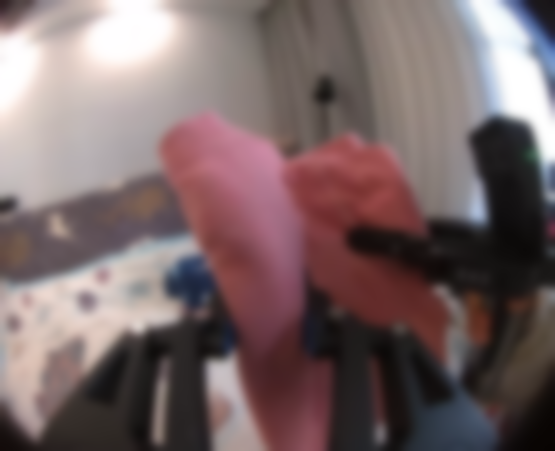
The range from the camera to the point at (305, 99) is 1.321 metres.
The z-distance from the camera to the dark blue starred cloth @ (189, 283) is 0.512 metres.
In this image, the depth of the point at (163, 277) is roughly 0.778 metres.
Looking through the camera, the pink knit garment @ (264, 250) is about 0.095 metres away.
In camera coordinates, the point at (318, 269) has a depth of 0.163 metres.
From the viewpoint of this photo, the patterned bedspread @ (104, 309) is 0.591 metres away.
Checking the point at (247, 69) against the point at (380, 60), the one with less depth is the point at (380, 60).
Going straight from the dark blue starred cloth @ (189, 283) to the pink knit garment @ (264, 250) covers 0.489 metres.
